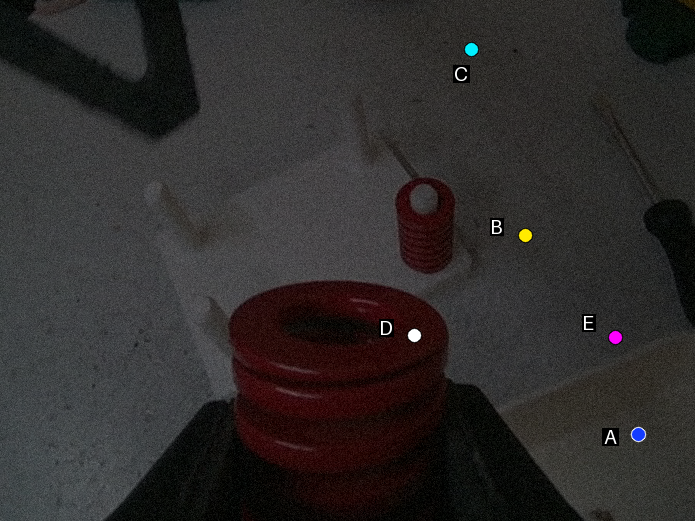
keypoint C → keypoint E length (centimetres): 23
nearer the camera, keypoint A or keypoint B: keypoint A
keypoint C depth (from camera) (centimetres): 43
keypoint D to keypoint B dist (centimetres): 28
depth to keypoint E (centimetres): 32
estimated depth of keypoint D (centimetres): 9
